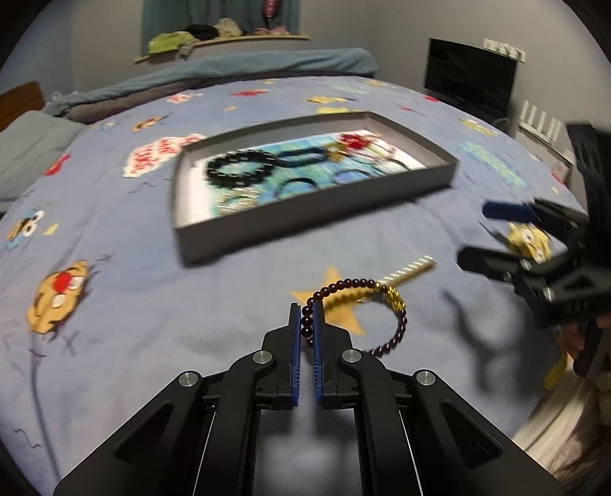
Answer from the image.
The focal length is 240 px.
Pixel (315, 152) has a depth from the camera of 0.296 meters.
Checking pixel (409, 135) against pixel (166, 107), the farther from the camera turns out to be pixel (166, 107).
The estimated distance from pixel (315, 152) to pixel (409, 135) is 0.134 meters.
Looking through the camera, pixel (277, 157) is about 0.279 meters away.
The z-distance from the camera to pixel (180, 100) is 0.650 meters.
